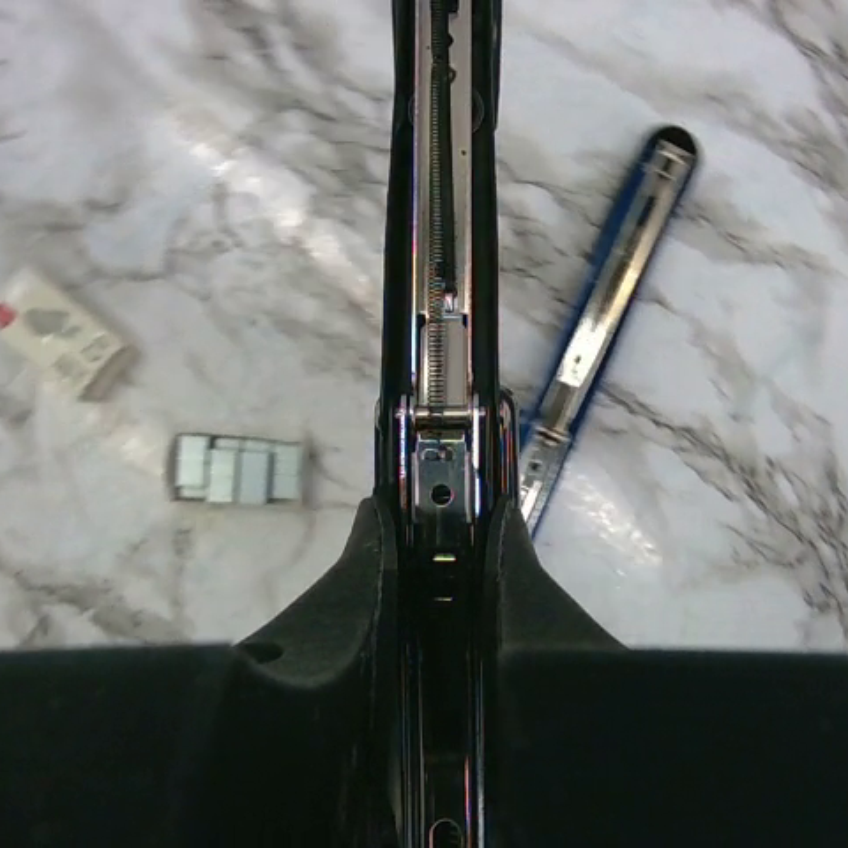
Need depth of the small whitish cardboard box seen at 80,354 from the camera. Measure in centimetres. Depth: 28.6 centimetres.
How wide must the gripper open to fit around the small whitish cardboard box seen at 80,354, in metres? My estimate is 0.031 metres.
